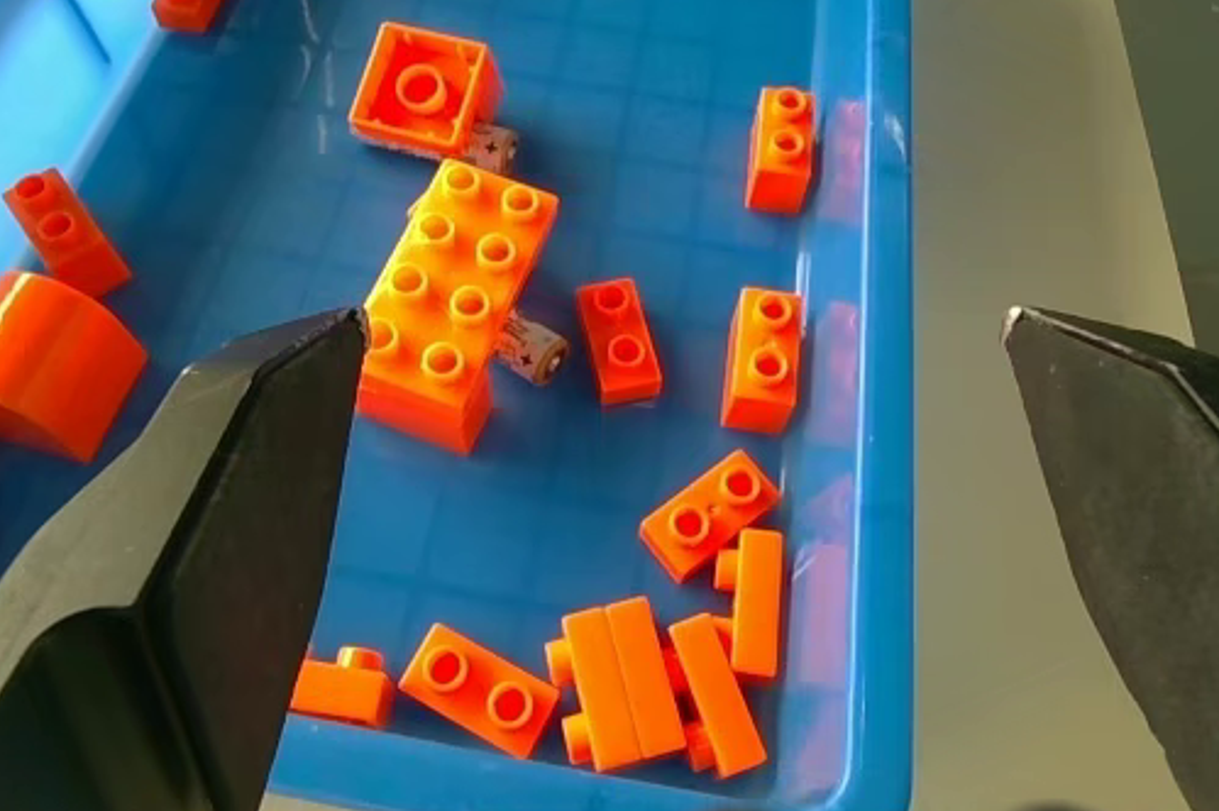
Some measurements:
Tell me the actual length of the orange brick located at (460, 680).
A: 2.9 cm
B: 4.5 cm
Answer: A
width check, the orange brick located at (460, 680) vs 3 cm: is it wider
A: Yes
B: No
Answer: B
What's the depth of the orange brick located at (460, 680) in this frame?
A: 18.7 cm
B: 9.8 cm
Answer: A
